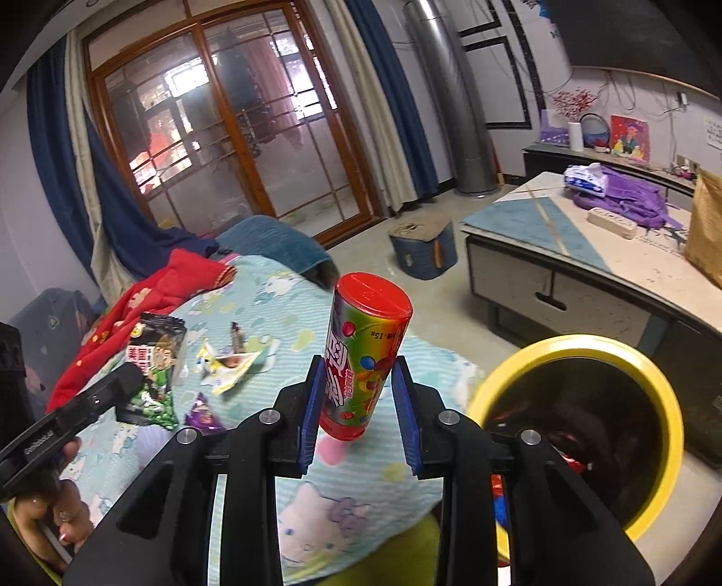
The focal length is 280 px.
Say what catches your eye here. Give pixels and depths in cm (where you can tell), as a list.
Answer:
- red-capped candy tube (365, 356): 10.6 cm
- yellow-rimmed bin (649, 373)
- low table (586, 257): 47.4 cm
- blue box (424, 246): 123.2 cm

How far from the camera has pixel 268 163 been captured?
69.07 inches

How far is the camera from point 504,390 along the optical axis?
26.8 centimetres

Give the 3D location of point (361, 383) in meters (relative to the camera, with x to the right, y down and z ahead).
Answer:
(0.001, 0.037, 0.114)

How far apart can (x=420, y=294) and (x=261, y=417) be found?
1237 millimetres

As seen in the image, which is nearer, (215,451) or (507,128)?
(215,451)

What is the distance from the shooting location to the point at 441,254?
1.276 m

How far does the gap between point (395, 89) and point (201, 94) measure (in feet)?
4.517

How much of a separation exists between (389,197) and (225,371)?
2.034 m

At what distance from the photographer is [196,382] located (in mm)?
334

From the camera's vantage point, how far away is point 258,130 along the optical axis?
1.613m

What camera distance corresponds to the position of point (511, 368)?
274mm

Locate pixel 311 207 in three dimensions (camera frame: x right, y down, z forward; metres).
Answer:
(-0.371, -0.692, 2.049)

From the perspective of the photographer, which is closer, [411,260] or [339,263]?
[411,260]

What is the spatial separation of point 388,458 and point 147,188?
2.058 m

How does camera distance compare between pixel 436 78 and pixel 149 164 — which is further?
pixel 436 78

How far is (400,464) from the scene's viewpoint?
0.190m

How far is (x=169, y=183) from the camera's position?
1.439 m
